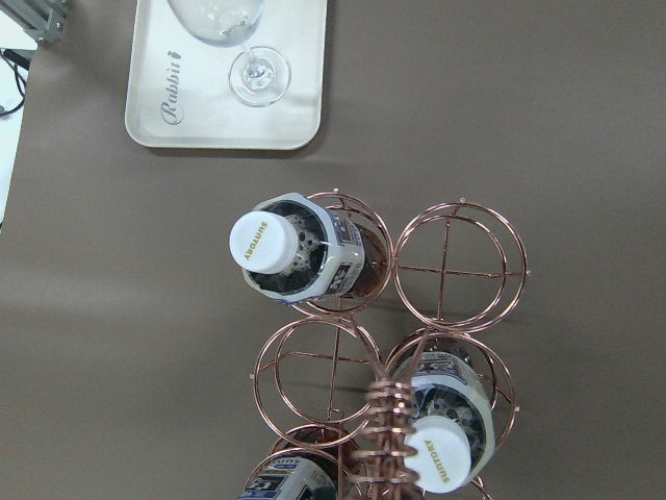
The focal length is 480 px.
Q1. Ranking the spot at pixel (271, 448) and the handle located at (390, 432) by distance from the camera, which comes out farther?
A1. spot at pixel (271, 448)

Q2. How far off is the spot at pixel (405, 206) from whoever took this picture? I need it in meters. Leave out the unit.
A2. 0.510

Q3. Guess how far the spot at pixel (398, 185) is from the lens. I need it in meters. Leave out the unit.
A3. 0.514

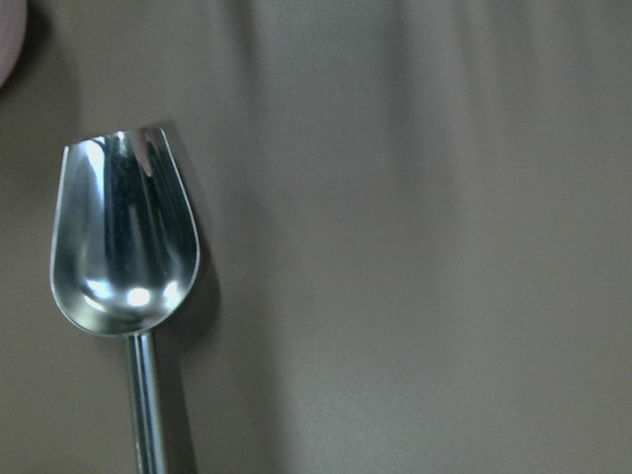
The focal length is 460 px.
Q4. How far off is the spot at pixel (548, 162) from whoever took this picture? I need it in meters. Leave out the unit.
A4. 0.276

Q5. Guess how far the spot at pixel (474, 284) is from the lens. I need it in meters. Leave out the unit.
A5. 0.277

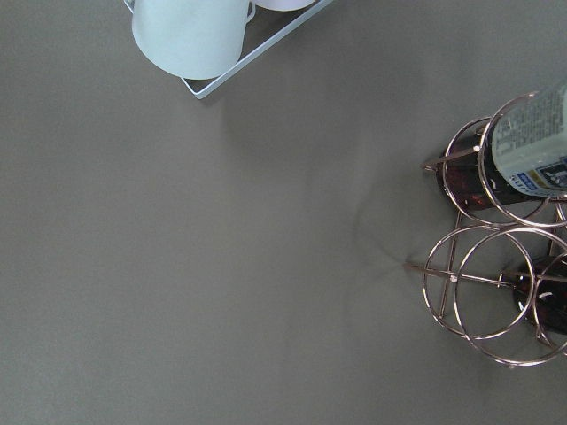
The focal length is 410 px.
Q6. How far off is the basket located at (478, 282) from whoever took this picture? I need it in meters. Leave out the unit.
A6. 0.371

Q7. Guess how far the spot at pixel (532, 324) is from the lens. I need it in meters. Leave out the unit.
A7. 0.371

